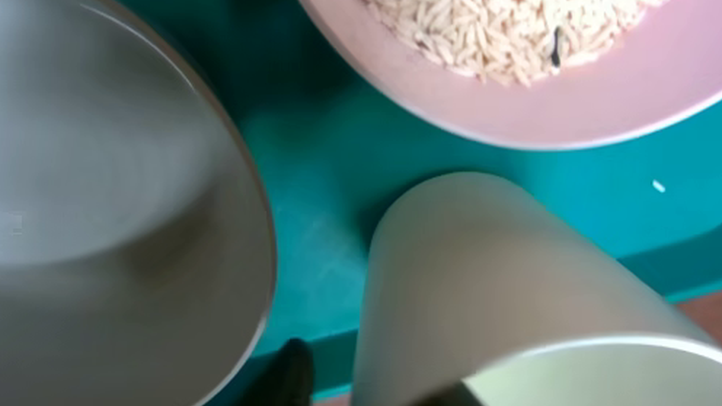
shallower of the spot at pixel (37, 393) and the spot at pixel (393, 85) ... the spot at pixel (393, 85)
shallower of the spot at pixel (347, 220) and the spot at pixel (604, 5) ... the spot at pixel (604, 5)
camera depth of the spot at pixel (188, 354) ... 12cm
the spot at pixel (66, 319) z-depth ... 14cm
3D distance between the spot at pixel (188, 354) and the spot at pixel (66, 319) ... 4cm
the spot at pixel (393, 85) distance from the spot at pixel (604, 5) ... 7cm
